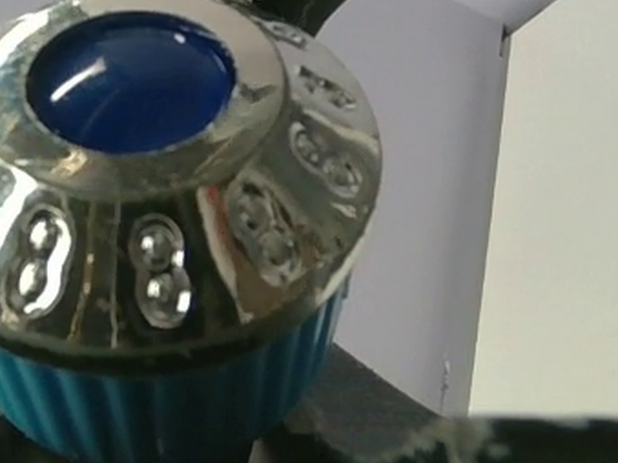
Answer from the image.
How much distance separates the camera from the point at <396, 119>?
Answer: 37.3 in
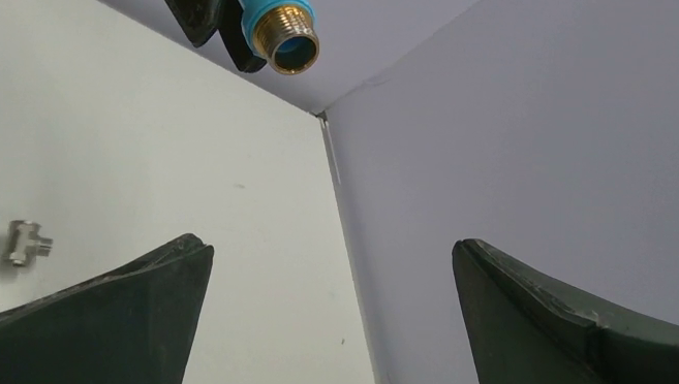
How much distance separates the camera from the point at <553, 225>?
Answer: 27.8 in
